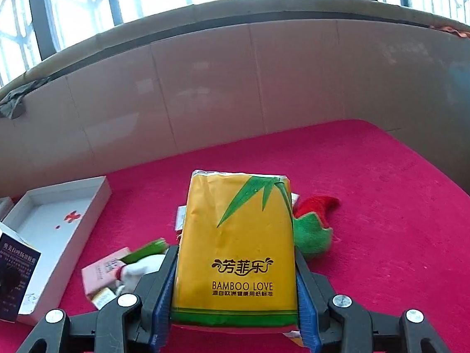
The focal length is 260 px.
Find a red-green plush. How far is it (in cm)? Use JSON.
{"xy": [312, 234], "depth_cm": 24.3}
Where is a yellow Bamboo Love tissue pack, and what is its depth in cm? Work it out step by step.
Pixel: (236, 264)
Endpoints: (179, 246), (294, 255)
Span in pixels = √((294 − 179)² + (255 − 246)²) = 115 px
Real span ≈ 4.5 cm
Depth = focal length × real span ÷ span in pixels = 260 × 4.5 ÷ 115 = 10.2 cm
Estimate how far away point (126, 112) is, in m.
0.481
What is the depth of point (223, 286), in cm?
8.8
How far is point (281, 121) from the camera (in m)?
0.539
